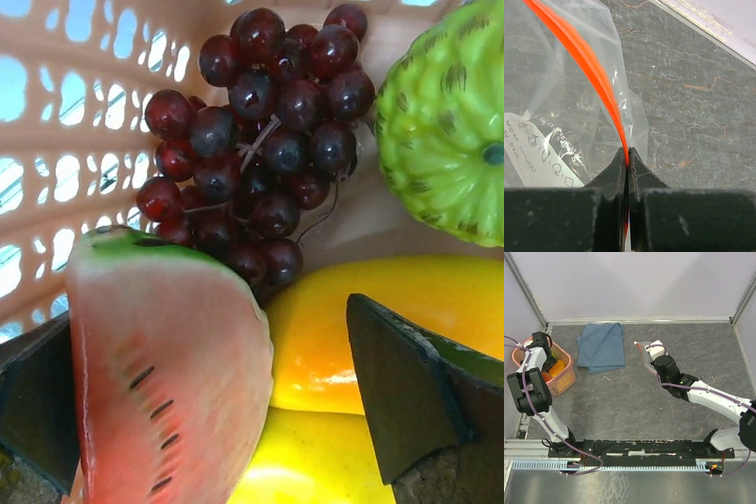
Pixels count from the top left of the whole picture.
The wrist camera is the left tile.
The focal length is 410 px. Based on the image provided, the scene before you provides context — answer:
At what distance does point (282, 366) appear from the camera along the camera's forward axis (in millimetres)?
162

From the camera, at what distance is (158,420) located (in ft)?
0.37

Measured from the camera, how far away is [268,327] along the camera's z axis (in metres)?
0.16

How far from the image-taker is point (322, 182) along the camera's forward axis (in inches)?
6.59

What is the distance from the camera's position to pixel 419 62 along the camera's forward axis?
12.2 cm

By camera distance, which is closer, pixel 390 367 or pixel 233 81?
pixel 390 367

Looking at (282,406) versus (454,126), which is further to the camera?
(282,406)

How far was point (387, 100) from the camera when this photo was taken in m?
0.13

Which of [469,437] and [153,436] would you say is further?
[153,436]

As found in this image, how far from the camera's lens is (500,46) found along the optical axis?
4.18 inches

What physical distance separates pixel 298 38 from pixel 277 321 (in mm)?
110

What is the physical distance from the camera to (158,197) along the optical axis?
0.517ft

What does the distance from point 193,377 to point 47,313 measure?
5.0 centimetres

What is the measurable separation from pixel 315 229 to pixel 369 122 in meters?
0.05

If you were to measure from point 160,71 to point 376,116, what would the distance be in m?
0.08

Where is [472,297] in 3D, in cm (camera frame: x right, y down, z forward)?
(7.5, 1.6, 14.3)

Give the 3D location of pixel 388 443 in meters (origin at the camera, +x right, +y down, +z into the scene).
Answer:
(0.037, 0.052, 0.112)
